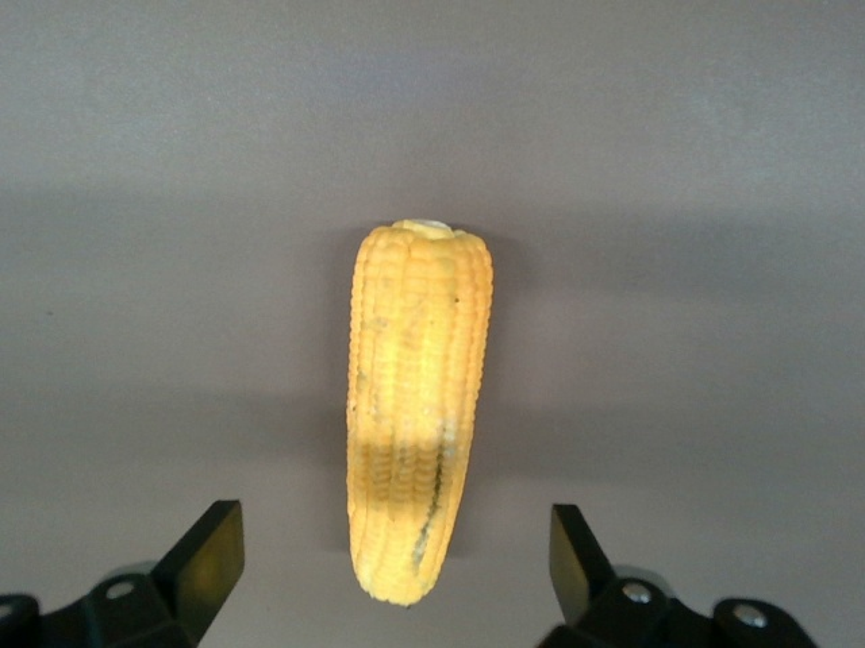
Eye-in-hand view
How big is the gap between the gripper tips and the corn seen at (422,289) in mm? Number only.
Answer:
72
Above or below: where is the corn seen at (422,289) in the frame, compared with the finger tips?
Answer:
above
